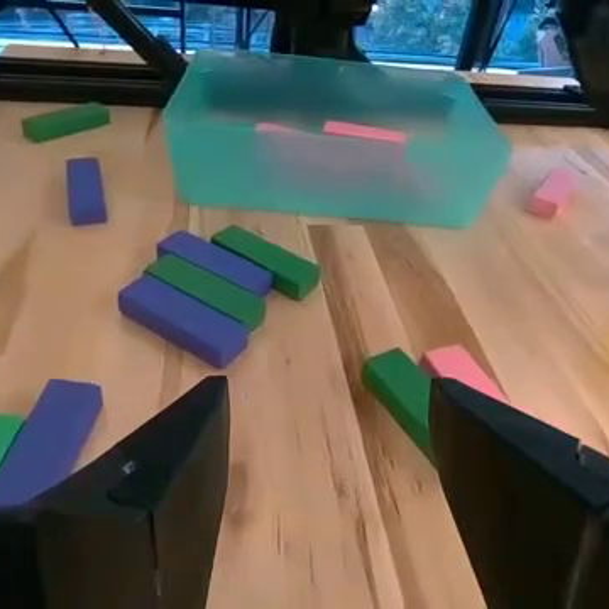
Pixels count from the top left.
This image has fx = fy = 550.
**Can you tell me whether the blue block at (181,244) is within 17 cm of the gripper's fingertips in a straight line?**
nope

**Does the blue-purple block at (188,323) lie to the right of the claw here?**
nope

